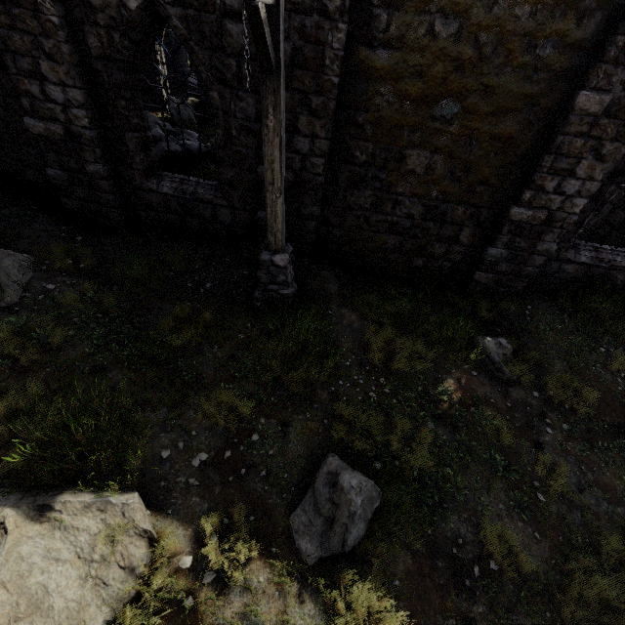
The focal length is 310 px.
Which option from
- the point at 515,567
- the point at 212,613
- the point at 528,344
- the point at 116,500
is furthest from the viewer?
the point at 528,344

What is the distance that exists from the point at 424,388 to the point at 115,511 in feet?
16.4

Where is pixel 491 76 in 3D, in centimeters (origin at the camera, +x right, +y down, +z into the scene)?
(307, -404, 535)

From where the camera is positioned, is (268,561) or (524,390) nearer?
(268,561)

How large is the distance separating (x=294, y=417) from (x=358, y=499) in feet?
5.23

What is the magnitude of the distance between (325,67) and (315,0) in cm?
82

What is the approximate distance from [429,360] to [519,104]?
491 centimetres

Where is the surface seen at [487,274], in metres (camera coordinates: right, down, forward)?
(4.25, -0.91, 7.57)

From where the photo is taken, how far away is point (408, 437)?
16.7 feet

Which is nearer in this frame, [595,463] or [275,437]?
[275,437]

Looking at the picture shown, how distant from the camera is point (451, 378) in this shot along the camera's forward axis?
6312 mm

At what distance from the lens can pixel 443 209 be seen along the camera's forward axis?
697 centimetres

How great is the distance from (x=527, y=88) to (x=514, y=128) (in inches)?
24.0

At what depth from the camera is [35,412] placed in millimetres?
3930

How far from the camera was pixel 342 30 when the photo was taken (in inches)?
194

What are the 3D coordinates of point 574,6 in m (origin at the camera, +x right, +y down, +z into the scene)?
(3.95, -4.62, 4.71)

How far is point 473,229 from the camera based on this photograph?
23.6 feet

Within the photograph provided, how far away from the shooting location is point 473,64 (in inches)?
208

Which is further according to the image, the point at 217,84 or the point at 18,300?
the point at 217,84

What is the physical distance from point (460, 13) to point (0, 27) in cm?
759

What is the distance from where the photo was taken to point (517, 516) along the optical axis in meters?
4.61

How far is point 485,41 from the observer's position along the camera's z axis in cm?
508

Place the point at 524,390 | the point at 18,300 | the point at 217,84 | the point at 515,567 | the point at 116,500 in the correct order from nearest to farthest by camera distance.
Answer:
the point at 116,500
the point at 515,567
the point at 18,300
the point at 217,84
the point at 524,390
